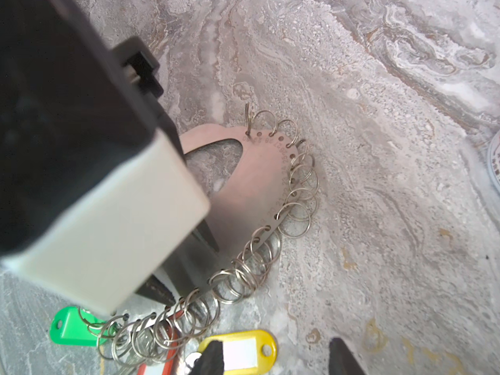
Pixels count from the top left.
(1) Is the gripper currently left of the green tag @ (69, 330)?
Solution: no
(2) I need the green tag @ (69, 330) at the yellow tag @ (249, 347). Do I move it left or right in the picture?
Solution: right
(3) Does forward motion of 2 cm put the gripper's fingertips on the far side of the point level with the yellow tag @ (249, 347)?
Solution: no
